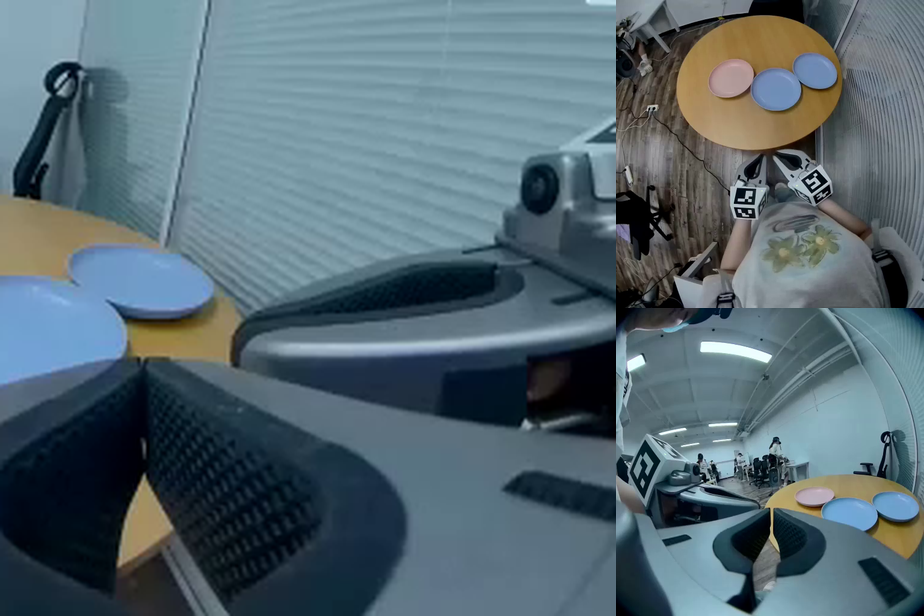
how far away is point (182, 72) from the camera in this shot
Its depth is about 0.875m.
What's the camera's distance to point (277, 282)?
Looks like 0.742m.
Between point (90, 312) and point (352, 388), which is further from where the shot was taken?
I'd go with point (90, 312).
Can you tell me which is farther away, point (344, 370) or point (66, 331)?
Point (66, 331), I'd say.
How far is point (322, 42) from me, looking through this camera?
The camera is 0.583m from point (322, 42).
